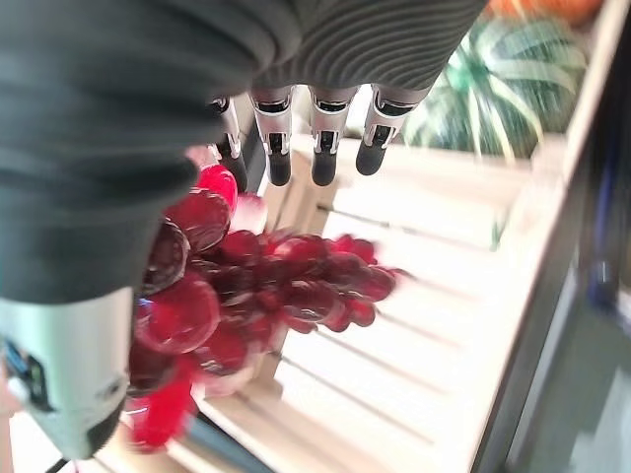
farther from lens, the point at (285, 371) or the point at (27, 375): the point at (285, 371)
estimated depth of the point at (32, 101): 2 inches
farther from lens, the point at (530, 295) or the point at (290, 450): the point at (290, 450)
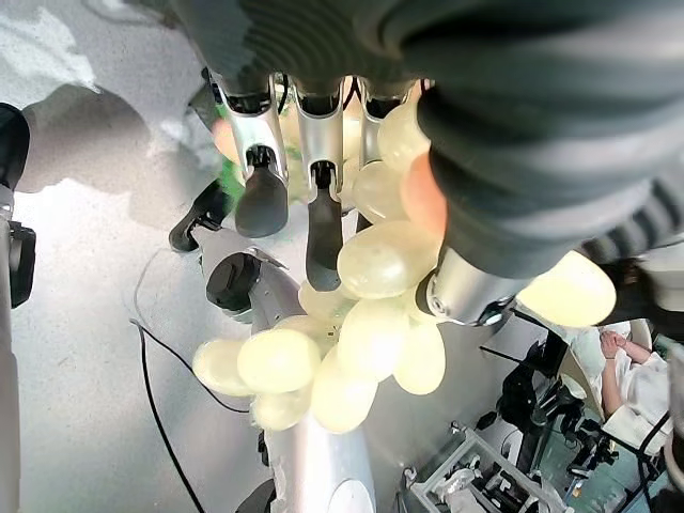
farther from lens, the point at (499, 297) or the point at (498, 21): the point at (499, 297)
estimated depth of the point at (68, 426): 31 inches
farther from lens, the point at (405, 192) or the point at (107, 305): the point at (107, 305)
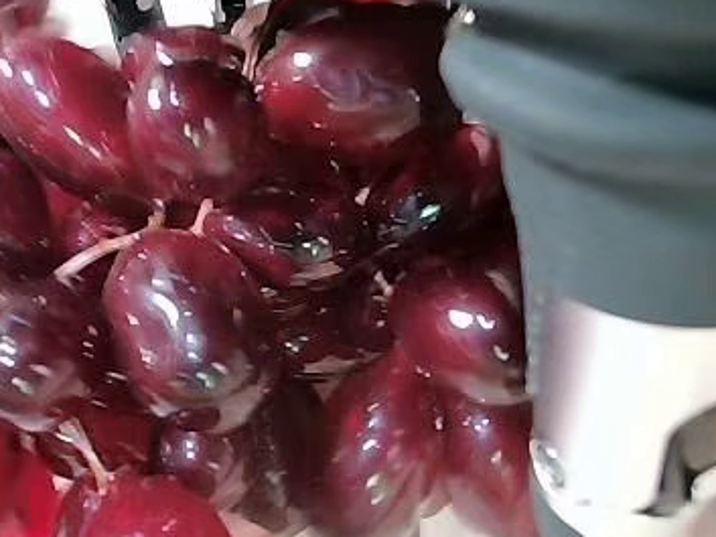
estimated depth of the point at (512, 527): 4 inches
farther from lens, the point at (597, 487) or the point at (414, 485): the point at (414, 485)
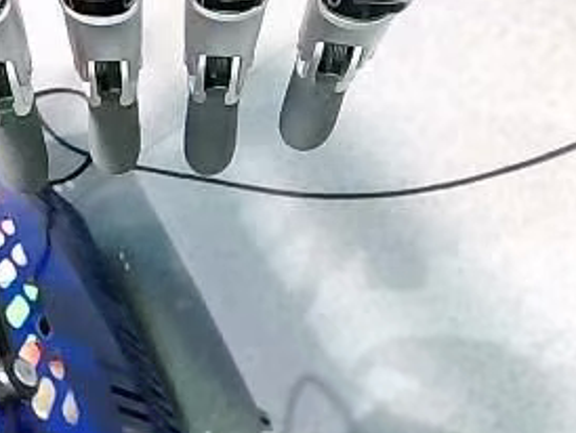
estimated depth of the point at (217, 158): 8 inches
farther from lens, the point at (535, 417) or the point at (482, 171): the point at (482, 171)
